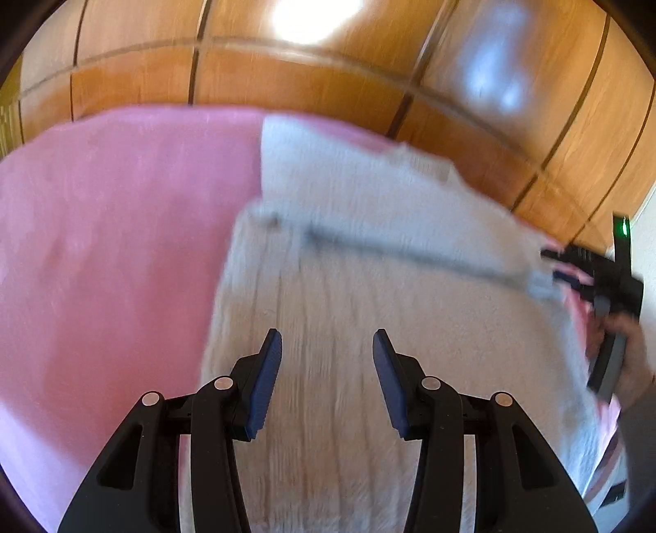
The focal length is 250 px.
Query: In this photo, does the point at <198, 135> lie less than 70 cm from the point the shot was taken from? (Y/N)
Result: Y
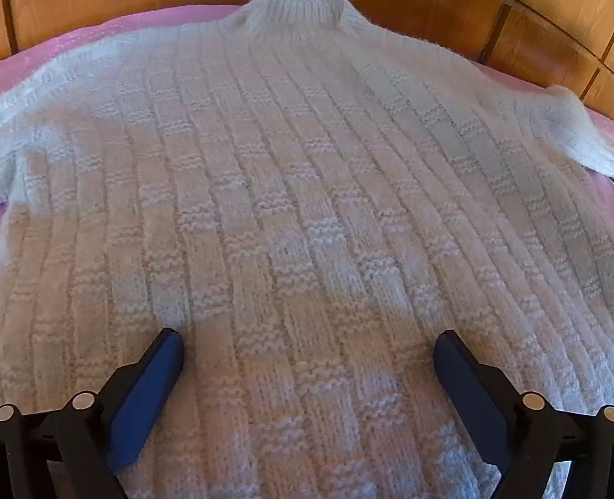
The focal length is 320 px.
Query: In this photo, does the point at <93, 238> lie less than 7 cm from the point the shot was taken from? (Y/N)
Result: N
